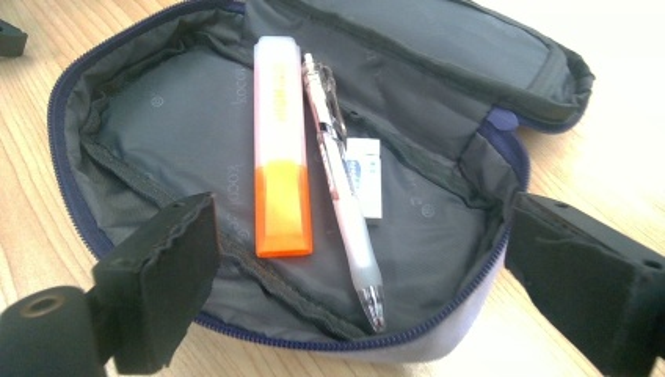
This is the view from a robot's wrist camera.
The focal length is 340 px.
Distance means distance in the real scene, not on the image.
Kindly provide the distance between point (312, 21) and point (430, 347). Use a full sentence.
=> A straight line from point (312, 21) to point (430, 347) would be 173 mm long.
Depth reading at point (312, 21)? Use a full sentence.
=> Seen from the camera, point (312, 21) lies at a depth of 191 mm.
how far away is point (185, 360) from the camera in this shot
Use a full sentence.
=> Along the camera's viewing axis, point (185, 360) is 143 mm out.
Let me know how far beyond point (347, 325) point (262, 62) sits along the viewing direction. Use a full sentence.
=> Point (262, 62) is more remote from the camera than point (347, 325) by 42 mm.
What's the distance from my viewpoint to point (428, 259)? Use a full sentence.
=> Point (428, 259) sits 153 mm from the camera.
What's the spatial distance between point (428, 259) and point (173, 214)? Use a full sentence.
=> Going straight from point (428, 259) to point (173, 214) covers 112 mm.
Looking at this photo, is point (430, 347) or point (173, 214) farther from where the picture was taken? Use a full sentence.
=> Of point (430, 347) and point (173, 214), the one farther from the camera is point (430, 347).
